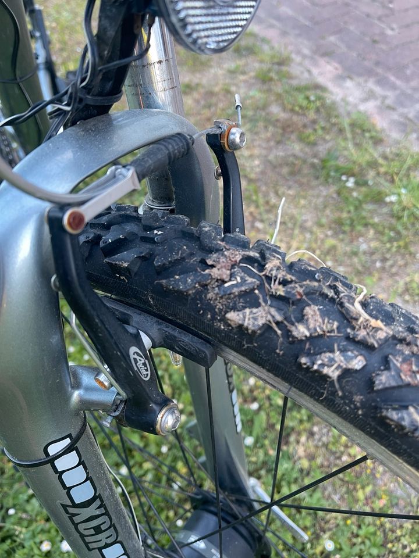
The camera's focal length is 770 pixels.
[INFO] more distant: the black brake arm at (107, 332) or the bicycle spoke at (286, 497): the bicycle spoke
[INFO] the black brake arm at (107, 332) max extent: 5in
